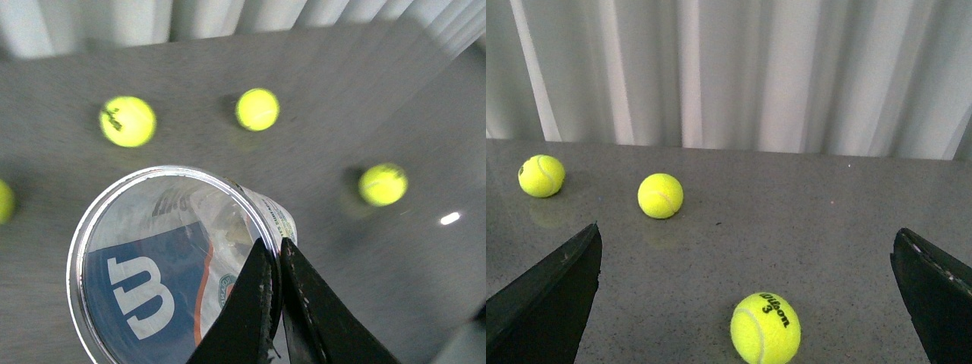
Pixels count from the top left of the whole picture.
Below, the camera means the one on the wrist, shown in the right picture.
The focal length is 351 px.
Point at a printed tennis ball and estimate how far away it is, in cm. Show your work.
Pixel: (765, 327)
Edges: (729, 328), (800, 328)
Span in pixels = 800 - 729 = 71 px
Actual span ≈ 6.5 cm
Distance from the camera = focal length × actual span / span in pixels = 351 × 6.5 / 71 = 32.1 cm
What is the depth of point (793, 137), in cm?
71.1
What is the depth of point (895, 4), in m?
0.571
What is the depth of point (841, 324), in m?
0.381
